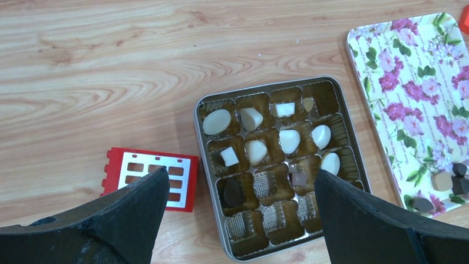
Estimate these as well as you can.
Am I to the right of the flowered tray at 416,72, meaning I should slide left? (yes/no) no
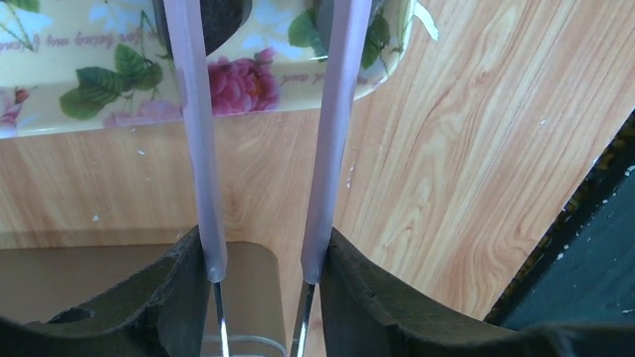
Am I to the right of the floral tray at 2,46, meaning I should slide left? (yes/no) yes
